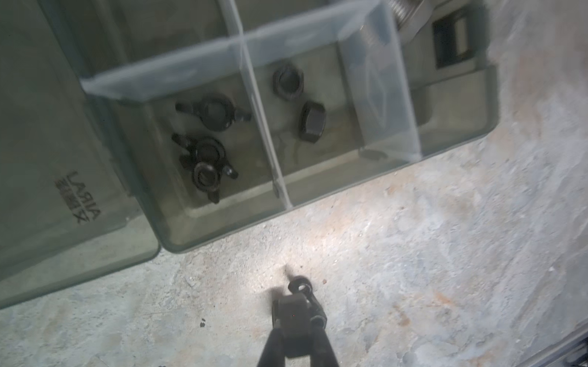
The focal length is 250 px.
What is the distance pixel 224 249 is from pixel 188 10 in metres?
0.141

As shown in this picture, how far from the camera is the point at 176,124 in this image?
15.5 cm

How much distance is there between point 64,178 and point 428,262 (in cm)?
26.6

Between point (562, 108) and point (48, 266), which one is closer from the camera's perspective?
point (48, 266)

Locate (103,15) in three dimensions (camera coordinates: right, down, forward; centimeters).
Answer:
(-10.2, -8.4, 13.8)

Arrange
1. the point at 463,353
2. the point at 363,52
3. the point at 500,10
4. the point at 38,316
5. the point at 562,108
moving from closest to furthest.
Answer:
1. the point at 363,52
2. the point at 38,316
3. the point at 500,10
4. the point at 562,108
5. the point at 463,353

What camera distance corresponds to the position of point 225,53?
109mm

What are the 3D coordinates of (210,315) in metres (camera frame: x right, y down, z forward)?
(-0.064, 0.095, 0.185)

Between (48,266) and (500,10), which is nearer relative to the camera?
(48,266)

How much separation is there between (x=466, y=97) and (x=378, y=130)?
5.9cm

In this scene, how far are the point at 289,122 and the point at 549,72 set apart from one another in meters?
0.216

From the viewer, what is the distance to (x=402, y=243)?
0.680 feet

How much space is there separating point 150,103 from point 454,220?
24.6cm

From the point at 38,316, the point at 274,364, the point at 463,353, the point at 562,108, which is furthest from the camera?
the point at 463,353

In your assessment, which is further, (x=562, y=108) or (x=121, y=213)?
(x=562, y=108)

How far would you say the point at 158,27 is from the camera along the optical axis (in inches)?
5.68

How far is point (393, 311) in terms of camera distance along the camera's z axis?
21.9 centimetres

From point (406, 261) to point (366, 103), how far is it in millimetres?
135

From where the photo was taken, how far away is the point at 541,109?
8.17 inches

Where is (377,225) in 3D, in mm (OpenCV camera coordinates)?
(68, 33, 199)

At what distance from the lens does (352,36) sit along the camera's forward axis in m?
0.145

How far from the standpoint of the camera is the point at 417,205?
0.665 ft

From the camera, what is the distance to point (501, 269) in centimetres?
23.5
